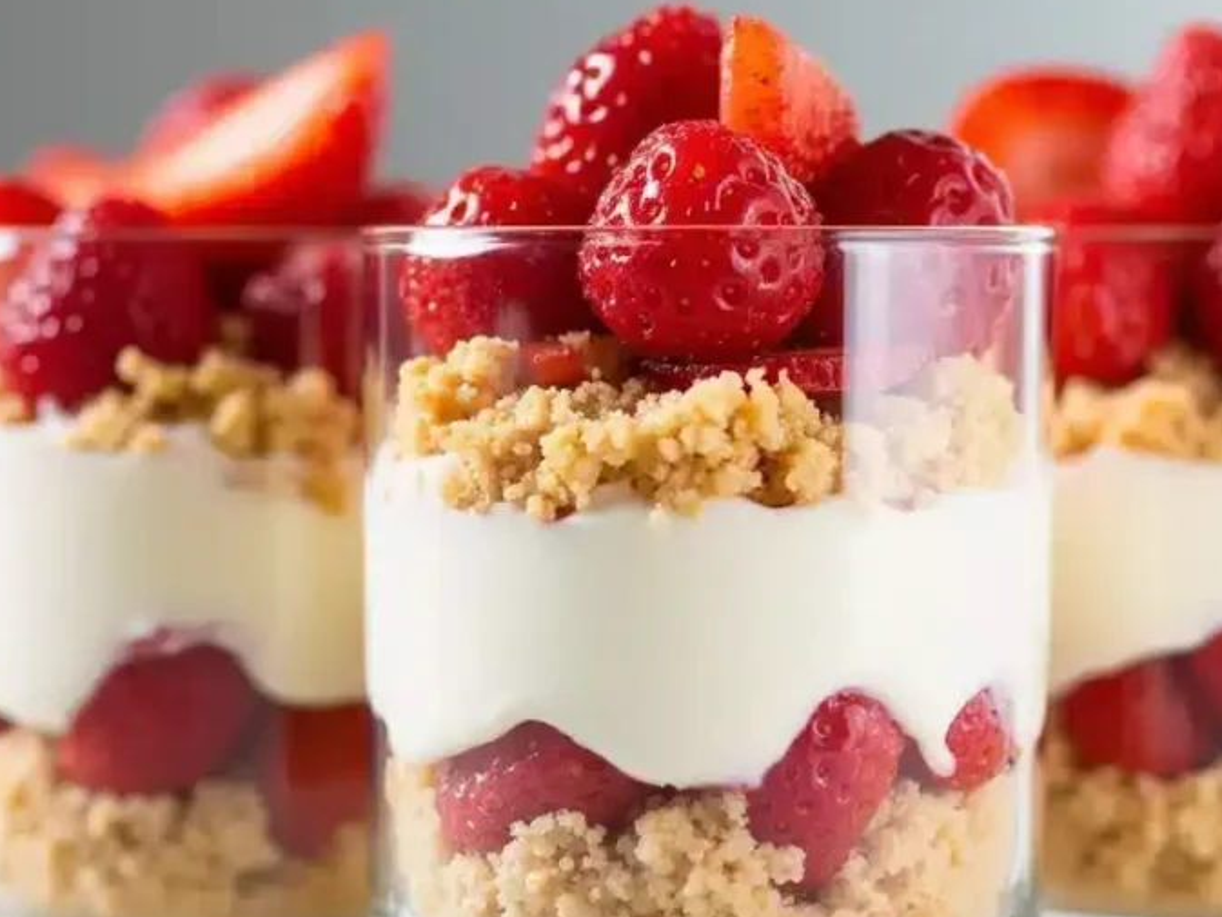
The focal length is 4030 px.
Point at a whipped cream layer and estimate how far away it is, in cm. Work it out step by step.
Location: (698, 620)
Edge pixels: (369, 625), (1044, 614)
Span in the image = √((1044 − 369)² + (625 − 614)²) = 675 px
True span ≈ 7.3 cm
Depth = focal length × true span / span in the image = 4030 × 7.3 / 675 = 43.6 cm
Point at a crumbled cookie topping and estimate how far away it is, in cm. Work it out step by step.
Location: (696, 438)
Edge pixels: (394, 433), (1024, 445)
Span in the image = √((1024 − 394)² + (445 − 433)²) = 630 px
True span ≈ 6.8 cm
Depth = focal length × true span / span in the image = 4030 × 6.8 / 630 = 43.5 cm
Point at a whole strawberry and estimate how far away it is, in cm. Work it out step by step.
Location: (701, 247)
Edge pixels: (596, 315), (799, 184)
Span in the image = √((799 − 596)² + (315 − 184)²) = 242 px
True span ≈ 2.6 cm
Depth = focal length × true span / span in the image = 4030 × 2.6 / 242 = 43.3 cm
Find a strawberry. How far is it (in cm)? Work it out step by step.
Location: (278, 146)
Edge pixels: (158, 207), (385, 88)
Span in the image = √((385 − 158)² + (207 − 88)²) = 256 px
True span ≈ 3.3 cm
Depth = focal length × true span / span in the image = 4030 × 3.3 / 256 = 51.9 cm
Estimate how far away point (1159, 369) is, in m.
0.485
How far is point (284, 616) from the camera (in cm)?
49.3
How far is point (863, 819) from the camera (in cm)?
43.2
